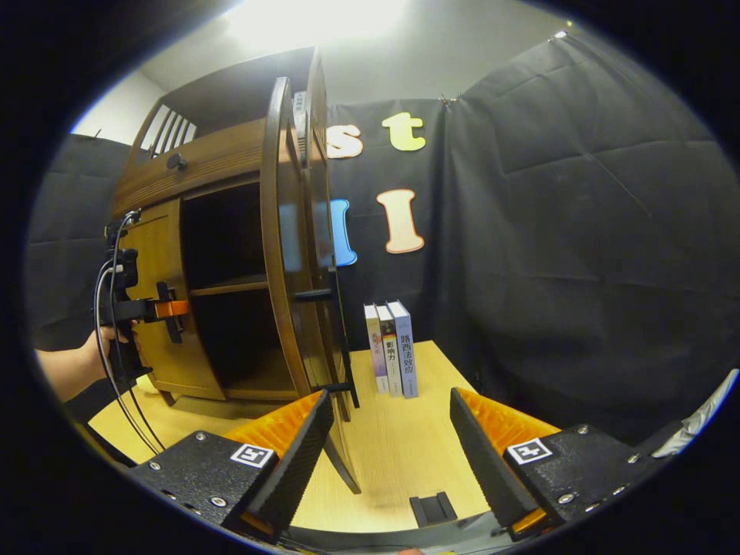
Q1. Where along the depth axis is the table seen at (403, 455), counting from the camera?
Options: 61.3 cm | 239.4 cm | 121.2 cm | 31.0 cm
A1. 31.0 cm

Q2. The point at (498, 109) or the point at (356, 190), which one's closer?
Options: the point at (356, 190) | the point at (498, 109)
A2. the point at (498, 109)

Q3. From where this photo was taken, how far away is the point at (553, 296)?
Options: 97.9 cm | 137.4 cm | 49.7 cm | 69.7 cm
A3. 49.7 cm

